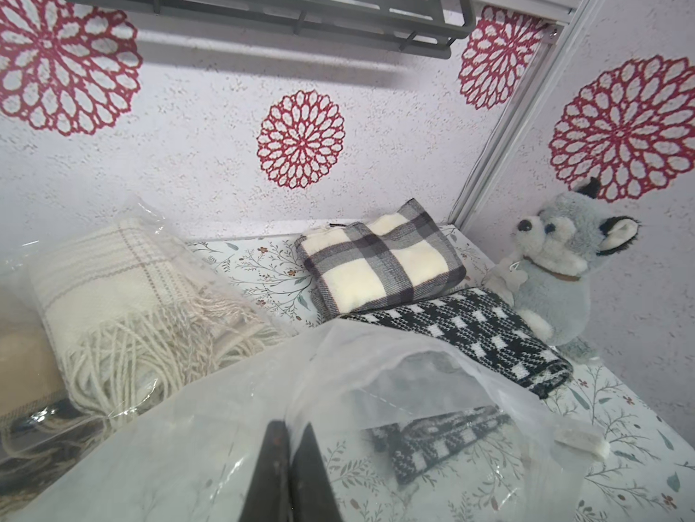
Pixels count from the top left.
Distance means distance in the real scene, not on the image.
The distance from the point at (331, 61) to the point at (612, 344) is 64.9 centimetres.
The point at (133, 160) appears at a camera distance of 42.4 centimetres.
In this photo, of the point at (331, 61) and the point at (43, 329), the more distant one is the point at (331, 61).
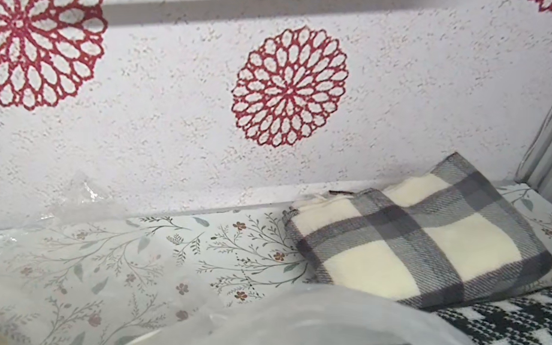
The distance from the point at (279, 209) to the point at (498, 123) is 37.7 centimetres.
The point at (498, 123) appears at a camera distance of 76.9 centimetres.
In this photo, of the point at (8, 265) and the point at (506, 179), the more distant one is the point at (506, 179).
